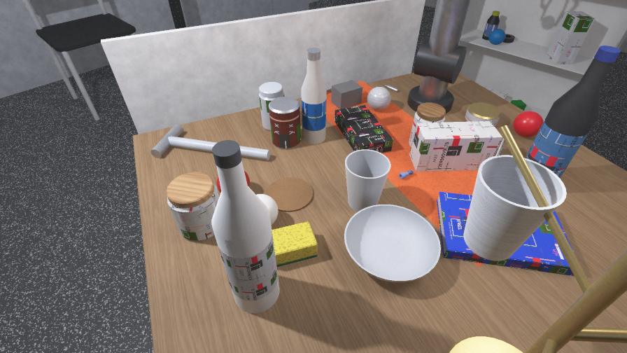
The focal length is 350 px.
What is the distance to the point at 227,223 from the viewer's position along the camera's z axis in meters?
0.426

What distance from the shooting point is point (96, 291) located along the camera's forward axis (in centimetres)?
129.3

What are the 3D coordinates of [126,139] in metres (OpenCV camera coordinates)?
(-1.083, -0.217, 2.014)

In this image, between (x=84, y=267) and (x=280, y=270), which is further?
(x=84, y=267)

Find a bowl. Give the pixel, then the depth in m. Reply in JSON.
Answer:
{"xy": [392, 243], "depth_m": 0.651}

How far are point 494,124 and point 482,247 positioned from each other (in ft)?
2.124

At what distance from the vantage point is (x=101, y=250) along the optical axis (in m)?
1.432

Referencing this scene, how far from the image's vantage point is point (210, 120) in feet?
3.202

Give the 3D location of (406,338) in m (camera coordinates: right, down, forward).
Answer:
(0.140, 0.244, 0.525)

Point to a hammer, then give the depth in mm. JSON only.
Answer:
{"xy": [199, 146], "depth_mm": 853}

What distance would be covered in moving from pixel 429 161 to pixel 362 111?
0.807ft

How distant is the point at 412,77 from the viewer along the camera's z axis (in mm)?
1165

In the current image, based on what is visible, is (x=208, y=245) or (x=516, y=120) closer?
(x=208, y=245)

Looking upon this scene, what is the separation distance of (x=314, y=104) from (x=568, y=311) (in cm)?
61.8

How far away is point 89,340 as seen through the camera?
1160 millimetres

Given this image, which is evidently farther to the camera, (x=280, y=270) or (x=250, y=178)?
(x=250, y=178)

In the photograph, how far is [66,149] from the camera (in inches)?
76.45

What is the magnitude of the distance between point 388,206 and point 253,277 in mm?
306

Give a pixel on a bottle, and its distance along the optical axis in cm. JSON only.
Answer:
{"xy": [572, 116], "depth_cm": 63.4}

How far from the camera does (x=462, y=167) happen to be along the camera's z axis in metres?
0.804
